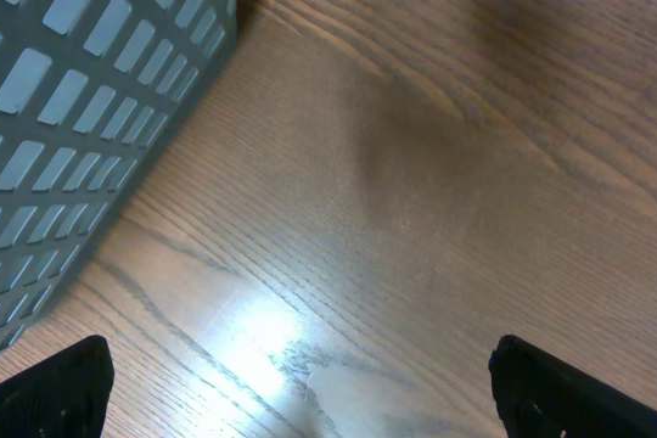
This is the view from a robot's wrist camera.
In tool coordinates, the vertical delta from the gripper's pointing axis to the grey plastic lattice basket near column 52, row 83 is 5.2 centimeters up.
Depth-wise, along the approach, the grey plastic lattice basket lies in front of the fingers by 9.7 centimeters.
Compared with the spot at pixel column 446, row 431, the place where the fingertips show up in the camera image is higher.
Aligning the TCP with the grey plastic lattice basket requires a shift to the left.
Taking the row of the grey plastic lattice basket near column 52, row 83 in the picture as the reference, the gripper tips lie below it.
